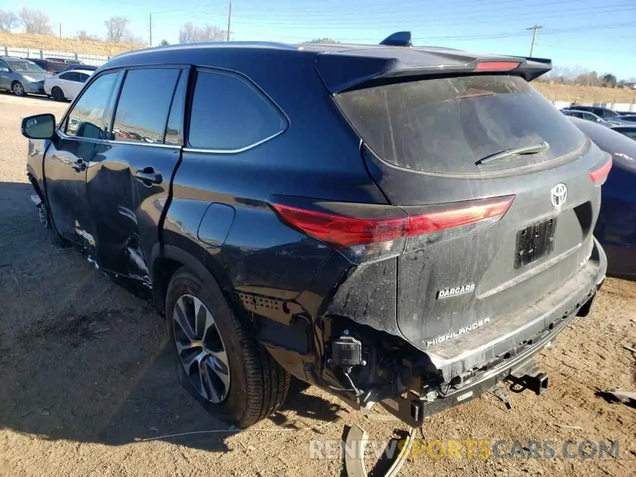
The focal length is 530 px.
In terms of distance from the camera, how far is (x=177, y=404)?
3184 millimetres

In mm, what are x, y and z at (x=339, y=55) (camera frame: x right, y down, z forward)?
(96, -814, 2340)

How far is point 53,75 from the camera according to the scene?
23859 millimetres

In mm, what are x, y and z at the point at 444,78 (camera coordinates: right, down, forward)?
(584, -738, 2434)

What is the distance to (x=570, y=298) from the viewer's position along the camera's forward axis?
279cm

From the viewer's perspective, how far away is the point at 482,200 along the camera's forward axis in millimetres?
2197

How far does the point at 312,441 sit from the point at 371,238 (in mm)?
1425

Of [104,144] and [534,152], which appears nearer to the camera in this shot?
[534,152]

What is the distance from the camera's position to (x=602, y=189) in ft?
13.9

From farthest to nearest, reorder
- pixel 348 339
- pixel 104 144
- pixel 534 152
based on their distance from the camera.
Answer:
pixel 104 144, pixel 534 152, pixel 348 339

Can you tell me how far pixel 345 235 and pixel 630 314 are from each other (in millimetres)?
3464

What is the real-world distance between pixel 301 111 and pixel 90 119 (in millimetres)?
2544

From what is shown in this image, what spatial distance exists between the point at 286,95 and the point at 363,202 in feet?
2.32

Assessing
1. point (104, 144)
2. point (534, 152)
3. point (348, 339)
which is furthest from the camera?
point (104, 144)

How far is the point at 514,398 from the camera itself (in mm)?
3230

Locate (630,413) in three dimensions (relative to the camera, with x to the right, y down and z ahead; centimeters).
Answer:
(184, 103, 310)

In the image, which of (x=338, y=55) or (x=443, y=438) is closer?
(x=338, y=55)

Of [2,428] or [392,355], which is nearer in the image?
[392,355]

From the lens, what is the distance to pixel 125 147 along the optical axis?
3.50 m

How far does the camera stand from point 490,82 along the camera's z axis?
266cm

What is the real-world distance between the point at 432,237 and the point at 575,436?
1.66m

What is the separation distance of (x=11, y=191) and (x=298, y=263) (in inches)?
279

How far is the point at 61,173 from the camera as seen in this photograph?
4496 millimetres
